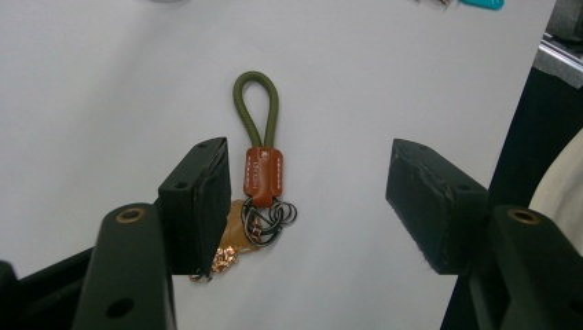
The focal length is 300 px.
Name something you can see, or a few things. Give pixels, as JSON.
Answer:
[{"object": "green cord keychain", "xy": [260, 171]}]

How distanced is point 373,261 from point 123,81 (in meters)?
0.222

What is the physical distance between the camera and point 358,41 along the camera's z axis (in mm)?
256

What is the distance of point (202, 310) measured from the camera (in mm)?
182

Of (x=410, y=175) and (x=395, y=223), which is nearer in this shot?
(x=410, y=175)

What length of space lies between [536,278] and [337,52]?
0.226 meters

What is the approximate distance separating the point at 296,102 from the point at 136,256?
7.35 inches

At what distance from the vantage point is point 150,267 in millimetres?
59

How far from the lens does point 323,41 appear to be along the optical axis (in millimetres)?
252

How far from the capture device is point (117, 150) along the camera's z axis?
0.672 feet

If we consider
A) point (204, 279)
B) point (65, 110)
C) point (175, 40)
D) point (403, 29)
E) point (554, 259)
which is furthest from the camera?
point (403, 29)

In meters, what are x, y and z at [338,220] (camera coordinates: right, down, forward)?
(0.033, 0.039, 0.208)

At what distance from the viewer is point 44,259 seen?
18.0 cm

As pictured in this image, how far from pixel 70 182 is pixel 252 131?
12.4cm

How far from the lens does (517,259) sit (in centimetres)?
6.1

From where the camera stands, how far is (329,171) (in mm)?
218

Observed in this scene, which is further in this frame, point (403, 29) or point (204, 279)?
point (403, 29)

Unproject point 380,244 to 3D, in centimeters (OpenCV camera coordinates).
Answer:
(6.1, 5.4, 20.6)
